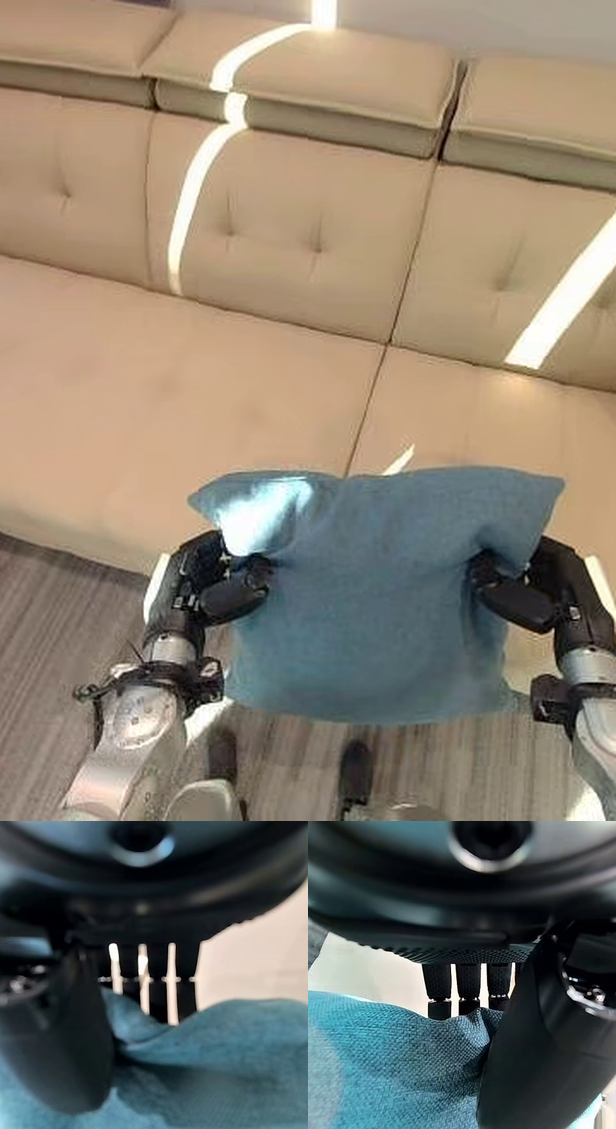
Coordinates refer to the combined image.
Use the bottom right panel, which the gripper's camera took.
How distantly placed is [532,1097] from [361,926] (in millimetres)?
100

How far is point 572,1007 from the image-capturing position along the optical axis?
2.50 inches

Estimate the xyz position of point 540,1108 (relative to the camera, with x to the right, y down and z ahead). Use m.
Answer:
(0.036, 0.062, 0.084)

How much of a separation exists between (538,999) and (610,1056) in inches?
1.28

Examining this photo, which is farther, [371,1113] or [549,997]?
[371,1113]

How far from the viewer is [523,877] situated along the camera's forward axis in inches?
2.09

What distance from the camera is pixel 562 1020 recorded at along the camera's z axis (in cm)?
6.8

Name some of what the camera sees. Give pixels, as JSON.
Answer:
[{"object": "cloth", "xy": [373, 1064]}]

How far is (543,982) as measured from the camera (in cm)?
7.0

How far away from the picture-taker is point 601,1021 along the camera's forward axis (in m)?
0.06

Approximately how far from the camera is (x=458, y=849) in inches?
2.04

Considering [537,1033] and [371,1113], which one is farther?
[371,1113]

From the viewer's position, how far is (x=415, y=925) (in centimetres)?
7.1

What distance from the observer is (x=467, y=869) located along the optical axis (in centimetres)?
5.4

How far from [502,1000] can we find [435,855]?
0.10m

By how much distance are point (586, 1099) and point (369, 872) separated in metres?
0.11

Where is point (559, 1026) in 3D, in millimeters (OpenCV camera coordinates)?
(37, 20, 69)
